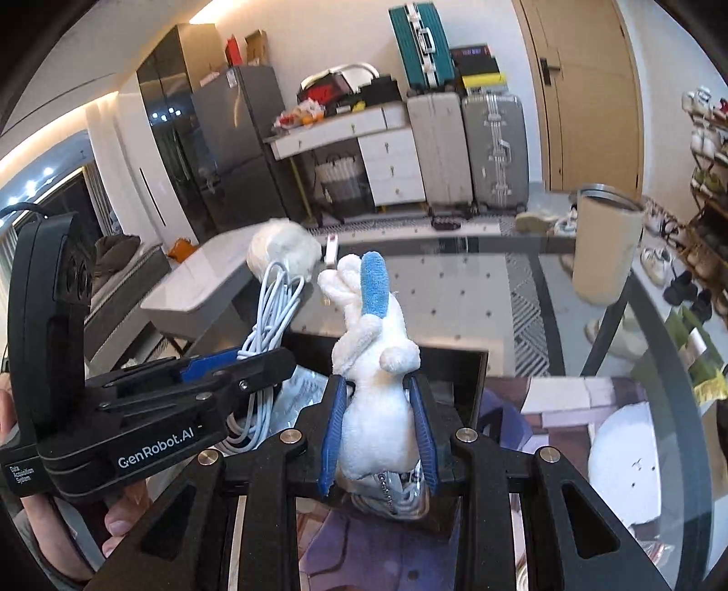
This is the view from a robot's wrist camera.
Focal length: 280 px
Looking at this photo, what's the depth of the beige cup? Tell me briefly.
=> Roughly 21.0 cm from the viewpoint.
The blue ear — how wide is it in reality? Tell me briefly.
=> Around 1.2 cm, I'd say.
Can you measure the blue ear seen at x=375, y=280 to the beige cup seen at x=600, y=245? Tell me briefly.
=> Best guess: 24.8 cm.
